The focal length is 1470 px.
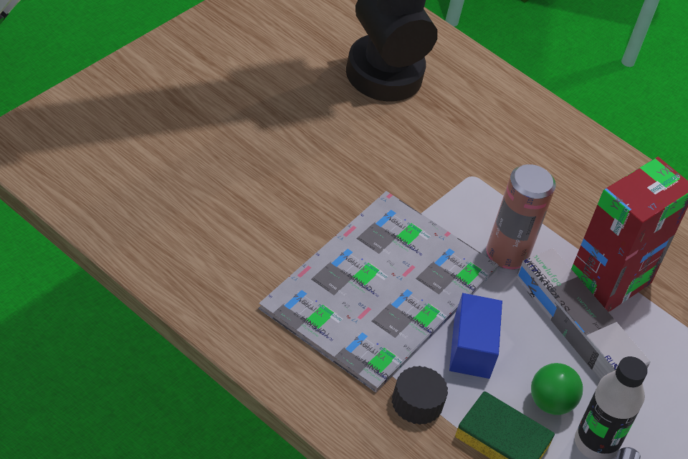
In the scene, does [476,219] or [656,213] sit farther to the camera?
[476,219]

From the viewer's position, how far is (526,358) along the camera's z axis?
65.90 inches

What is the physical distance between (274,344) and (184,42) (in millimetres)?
504

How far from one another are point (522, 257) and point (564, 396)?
215 millimetres

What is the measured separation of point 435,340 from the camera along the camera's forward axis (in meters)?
1.671

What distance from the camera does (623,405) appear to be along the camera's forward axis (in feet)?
4.991

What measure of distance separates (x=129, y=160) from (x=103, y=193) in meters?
0.064

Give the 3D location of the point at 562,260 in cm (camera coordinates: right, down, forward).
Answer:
(25.8, 3.7, 173.5)

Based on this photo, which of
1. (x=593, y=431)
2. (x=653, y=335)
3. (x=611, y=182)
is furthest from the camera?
(x=611, y=182)

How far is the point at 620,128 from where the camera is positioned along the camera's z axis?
2949 mm

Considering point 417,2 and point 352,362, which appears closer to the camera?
point 352,362

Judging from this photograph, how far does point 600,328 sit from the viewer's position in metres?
1.673

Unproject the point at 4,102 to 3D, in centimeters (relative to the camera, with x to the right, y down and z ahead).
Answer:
(-63.2, -23.7, 274.0)

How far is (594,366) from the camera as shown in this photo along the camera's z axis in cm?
166.9

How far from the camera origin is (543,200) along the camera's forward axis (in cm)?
166.9

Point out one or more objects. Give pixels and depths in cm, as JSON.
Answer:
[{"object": "box", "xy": [577, 313], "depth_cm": 168.3}, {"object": "sponge", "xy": [502, 431], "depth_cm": 157.1}]

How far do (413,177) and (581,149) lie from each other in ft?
0.788

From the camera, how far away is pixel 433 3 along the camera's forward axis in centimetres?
312.6
